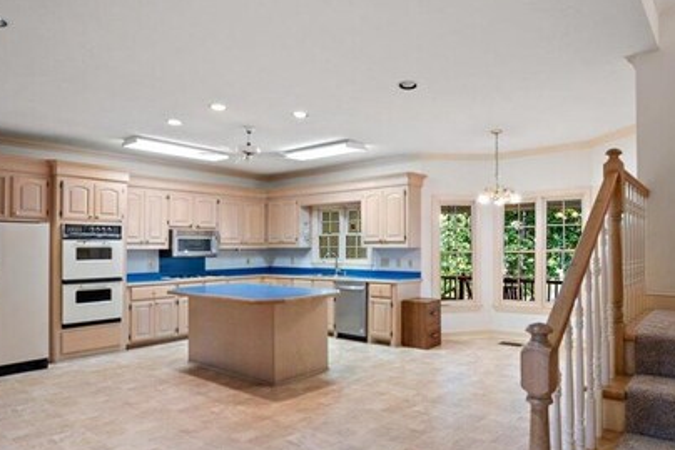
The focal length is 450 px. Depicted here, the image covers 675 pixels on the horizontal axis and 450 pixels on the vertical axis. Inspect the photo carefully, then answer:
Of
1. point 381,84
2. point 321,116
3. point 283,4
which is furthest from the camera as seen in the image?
point 321,116

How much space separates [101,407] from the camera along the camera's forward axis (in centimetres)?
419

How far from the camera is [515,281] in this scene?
20.6 feet

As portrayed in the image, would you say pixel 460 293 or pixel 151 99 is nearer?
pixel 151 99

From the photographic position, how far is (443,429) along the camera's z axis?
10.7ft

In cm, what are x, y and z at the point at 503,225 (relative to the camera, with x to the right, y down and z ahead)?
(252, 0, 638)

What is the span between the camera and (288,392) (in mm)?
4325

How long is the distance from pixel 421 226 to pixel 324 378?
275cm

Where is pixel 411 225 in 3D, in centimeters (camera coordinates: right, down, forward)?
(111, 1, 632)

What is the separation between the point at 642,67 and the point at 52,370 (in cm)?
660

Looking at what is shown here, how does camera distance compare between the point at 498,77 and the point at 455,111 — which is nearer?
the point at 498,77

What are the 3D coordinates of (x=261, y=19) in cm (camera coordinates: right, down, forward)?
(-42, -122, 281)

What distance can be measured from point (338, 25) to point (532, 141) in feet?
12.4

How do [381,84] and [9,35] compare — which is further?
[381,84]

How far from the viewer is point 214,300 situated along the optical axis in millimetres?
5306

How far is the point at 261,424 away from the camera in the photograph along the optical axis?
3579 millimetres

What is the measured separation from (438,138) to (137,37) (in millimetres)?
3529

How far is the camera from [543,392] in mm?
1342

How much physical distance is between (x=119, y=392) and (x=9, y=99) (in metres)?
2.88

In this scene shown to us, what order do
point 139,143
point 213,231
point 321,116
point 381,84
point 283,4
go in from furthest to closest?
1. point 213,231
2. point 139,143
3. point 321,116
4. point 381,84
5. point 283,4

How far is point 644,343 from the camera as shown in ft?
6.46

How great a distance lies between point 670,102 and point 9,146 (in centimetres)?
703

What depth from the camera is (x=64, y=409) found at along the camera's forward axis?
420 centimetres
